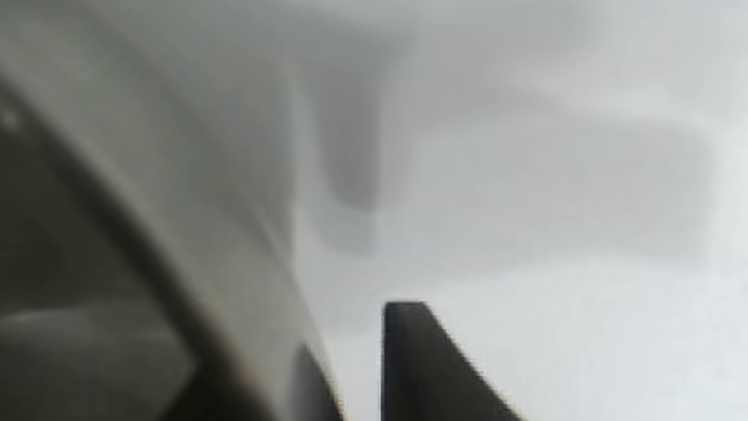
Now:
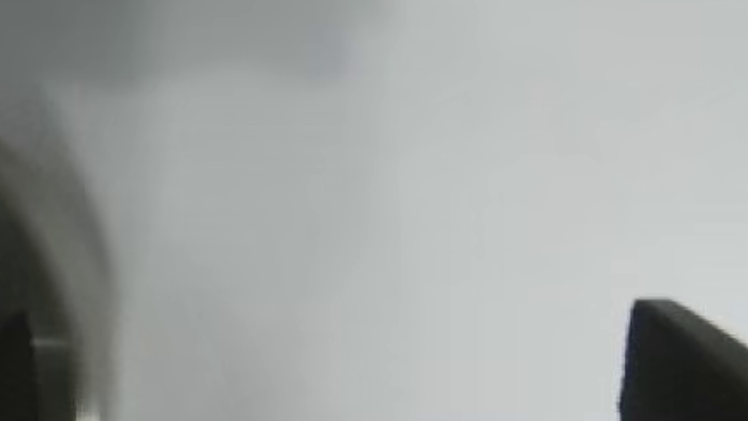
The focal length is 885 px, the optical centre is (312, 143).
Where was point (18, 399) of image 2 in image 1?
on the gripper
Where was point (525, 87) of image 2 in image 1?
out of view
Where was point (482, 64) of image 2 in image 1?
out of view
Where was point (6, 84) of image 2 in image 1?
out of view
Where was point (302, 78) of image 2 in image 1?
out of view
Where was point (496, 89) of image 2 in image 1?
out of view
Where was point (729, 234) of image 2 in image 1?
out of view
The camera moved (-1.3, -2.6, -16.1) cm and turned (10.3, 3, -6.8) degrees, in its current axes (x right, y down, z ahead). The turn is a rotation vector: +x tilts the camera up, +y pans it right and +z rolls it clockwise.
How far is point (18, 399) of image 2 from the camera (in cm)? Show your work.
In image 1: it moves with the camera, so can't triangulate
Estimated depth: about 11.4 cm
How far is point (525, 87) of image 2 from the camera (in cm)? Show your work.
In image 1: out of view, so can't triangulate
Estimated depth: about 28.5 cm
